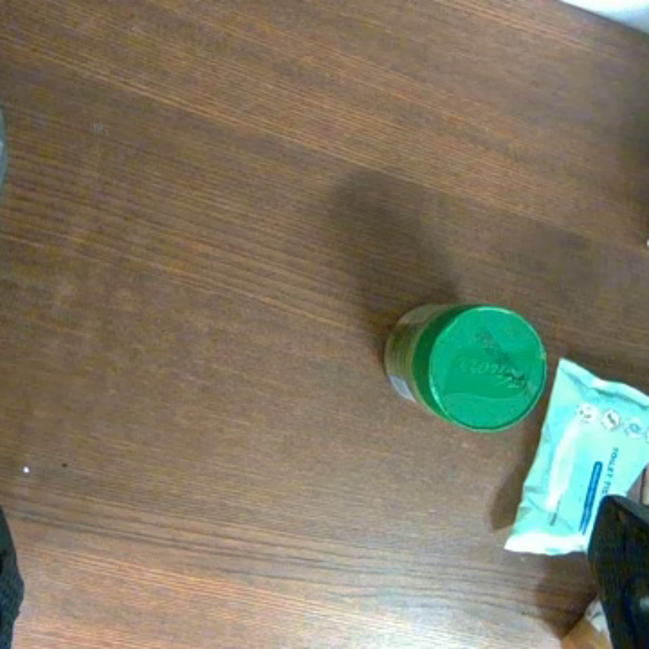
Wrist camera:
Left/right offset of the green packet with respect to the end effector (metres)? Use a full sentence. Relative to the jaws, the side-to-side position of the green packet is 0.194 m right.
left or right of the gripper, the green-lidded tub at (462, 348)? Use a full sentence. Relative to the gripper, the green-lidded tub is on the right.
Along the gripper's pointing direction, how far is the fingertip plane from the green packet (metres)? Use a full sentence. Along the gripper's pointing direction, the green packet lies ahead of the fingertips by 0.240 m.
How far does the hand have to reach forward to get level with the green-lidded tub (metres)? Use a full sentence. The forward distance from the fingertips along the gripper's axis to the green-lidded tub is 0.191 m.
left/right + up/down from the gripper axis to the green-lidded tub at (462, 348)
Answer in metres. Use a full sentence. To line the gripper up with the green-lidded tub at (462, 348) in its own frame, it should move 0.079 m right and 0.069 m down.
